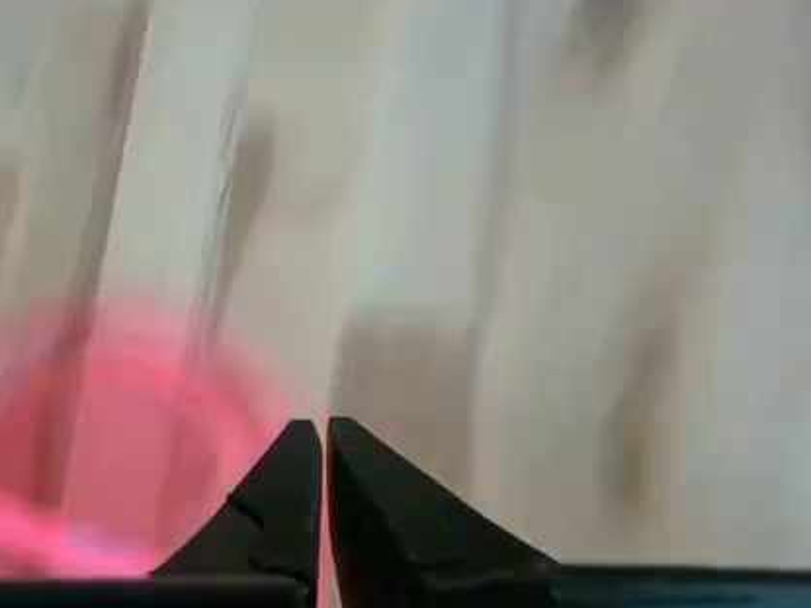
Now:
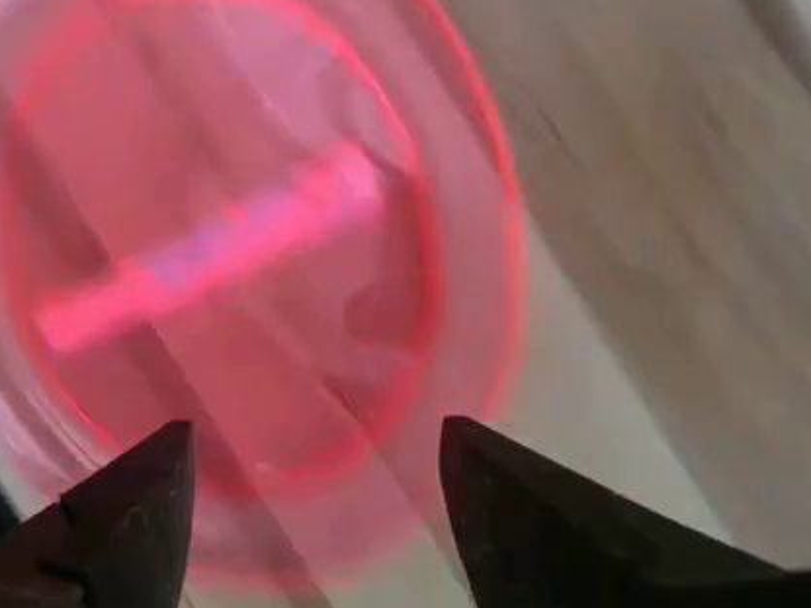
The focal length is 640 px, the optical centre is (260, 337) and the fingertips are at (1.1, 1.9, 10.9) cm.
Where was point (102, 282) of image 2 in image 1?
[34, 507]
